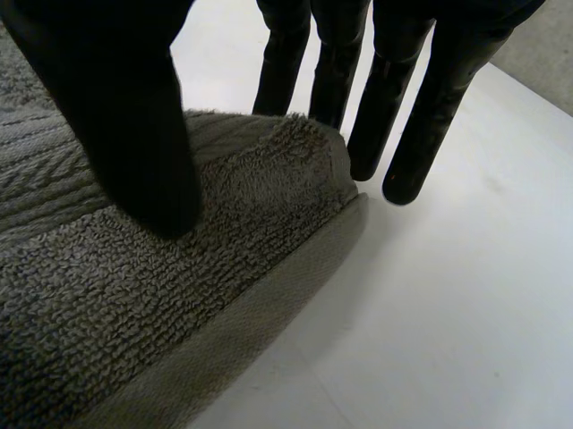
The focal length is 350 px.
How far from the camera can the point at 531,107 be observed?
1.416 feet

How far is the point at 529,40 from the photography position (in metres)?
0.479

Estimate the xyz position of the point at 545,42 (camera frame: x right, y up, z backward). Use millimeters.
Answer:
(351, 227, -468)

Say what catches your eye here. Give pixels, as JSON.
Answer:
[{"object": "others", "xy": [420, 116]}]

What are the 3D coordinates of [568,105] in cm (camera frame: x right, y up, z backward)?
(38.2, 14.3, -46.7)

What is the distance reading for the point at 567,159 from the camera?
362 mm

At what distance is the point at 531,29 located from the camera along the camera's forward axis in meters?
0.475

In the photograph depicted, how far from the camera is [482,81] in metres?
0.443

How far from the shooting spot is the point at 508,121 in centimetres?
38.2

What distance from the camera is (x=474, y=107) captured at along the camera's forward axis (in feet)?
1.254

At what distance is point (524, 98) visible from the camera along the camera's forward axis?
0.446 meters
